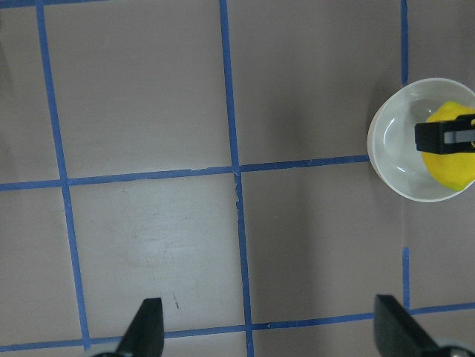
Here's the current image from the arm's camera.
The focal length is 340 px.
> does the tool need to go right to center on the lemon
(a) Yes (b) No
(a)
> What's the vertical misalignment between the gripper heading and the lemon, seen in the wrist cam?
(a) 4.1 centimetres up (b) 4.1 centimetres down
(a)
> Would the bowl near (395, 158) remain out ahead of the end effector after it moves 48 centimetres forward?
(a) No (b) Yes
(a)
